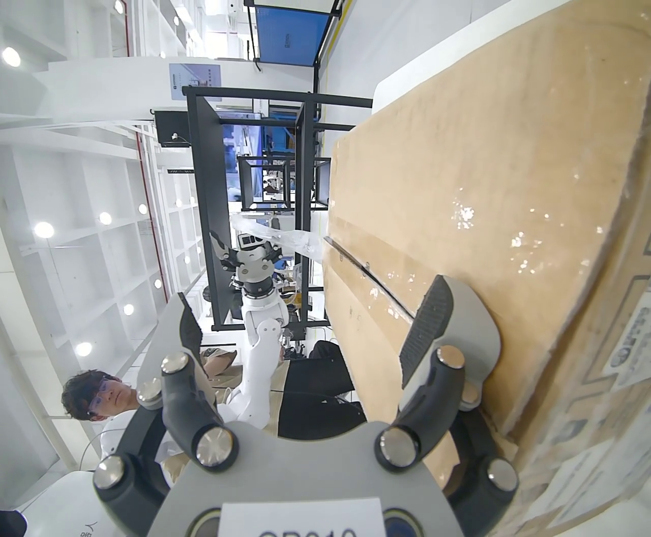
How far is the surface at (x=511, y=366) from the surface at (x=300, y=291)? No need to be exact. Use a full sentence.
The distance from the surface at (x=511, y=366) to the surface at (x=300, y=291) is 0.8 m.
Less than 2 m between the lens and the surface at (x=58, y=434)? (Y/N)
N.
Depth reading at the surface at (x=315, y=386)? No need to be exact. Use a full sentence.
The surface at (x=315, y=386) lies at roughly 0.9 m from the camera.
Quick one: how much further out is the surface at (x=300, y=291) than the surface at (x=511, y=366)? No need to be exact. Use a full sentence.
The camera's distance to the surface at (x=300, y=291) is greater than its distance to the surface at (x=511, y=366) by 0.8 m.
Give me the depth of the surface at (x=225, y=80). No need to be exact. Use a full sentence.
The z-distance from the camera to the surface at (x=225, y=80) is 2.7 m.
